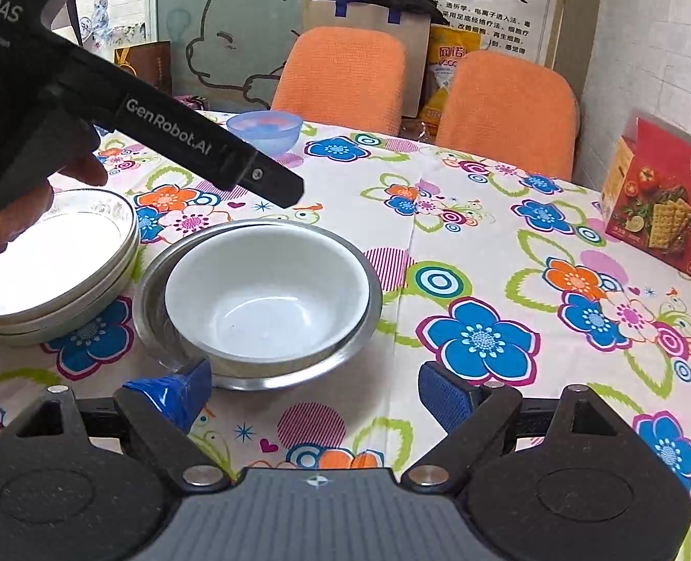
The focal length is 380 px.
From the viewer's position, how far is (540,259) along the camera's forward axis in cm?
34.2

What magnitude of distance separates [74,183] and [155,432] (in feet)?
1.527

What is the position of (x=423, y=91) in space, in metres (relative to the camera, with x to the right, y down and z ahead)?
(0.269, -0.626, 1.162)

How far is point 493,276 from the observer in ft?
1.026

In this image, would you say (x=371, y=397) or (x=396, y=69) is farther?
(x=396, y=69)

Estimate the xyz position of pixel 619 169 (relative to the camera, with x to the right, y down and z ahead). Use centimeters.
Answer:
(35.8, -14.0, 39.2)

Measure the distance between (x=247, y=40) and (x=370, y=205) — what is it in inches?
56.76

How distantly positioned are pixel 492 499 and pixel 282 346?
164 millimetres

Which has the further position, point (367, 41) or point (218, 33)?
point (218, 33)

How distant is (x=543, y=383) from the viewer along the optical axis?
0.749 feet

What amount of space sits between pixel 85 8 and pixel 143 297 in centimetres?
240.7

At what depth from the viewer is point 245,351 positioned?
196mm

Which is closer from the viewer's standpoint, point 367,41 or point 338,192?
point 338,192

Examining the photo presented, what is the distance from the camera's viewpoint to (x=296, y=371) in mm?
162

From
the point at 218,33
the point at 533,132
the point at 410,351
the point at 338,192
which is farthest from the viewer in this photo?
the point at 218,33

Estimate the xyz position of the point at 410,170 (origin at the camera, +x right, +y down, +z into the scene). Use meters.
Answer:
(0.083, -0.137, 0.466)

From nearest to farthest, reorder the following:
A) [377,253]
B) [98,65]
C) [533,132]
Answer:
[98,65] < [377,253] < [533,132]

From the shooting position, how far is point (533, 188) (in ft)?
1.560

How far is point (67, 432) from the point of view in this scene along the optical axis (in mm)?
58

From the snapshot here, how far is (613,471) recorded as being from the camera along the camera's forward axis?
0.050m

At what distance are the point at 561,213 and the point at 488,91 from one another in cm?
57.2

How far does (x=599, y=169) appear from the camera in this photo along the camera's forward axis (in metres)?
0.911

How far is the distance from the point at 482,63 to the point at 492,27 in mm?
445
